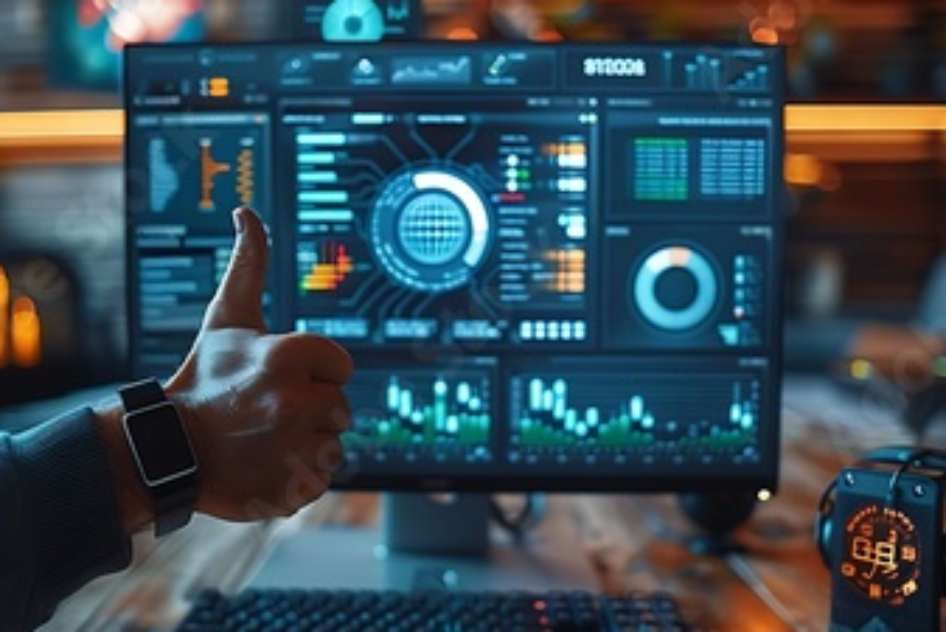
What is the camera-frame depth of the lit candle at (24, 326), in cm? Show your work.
Edges: (25, 295), (25, 367)
True span parallel to the image plane ≈ 19.0 cm
Span in pixels = 367 - 295 = 72 px
Focal length ≈ 1130 px
Distance = focal length * true span / span in pixels = 1130 * 19.0 / 72 = 298.2 cm
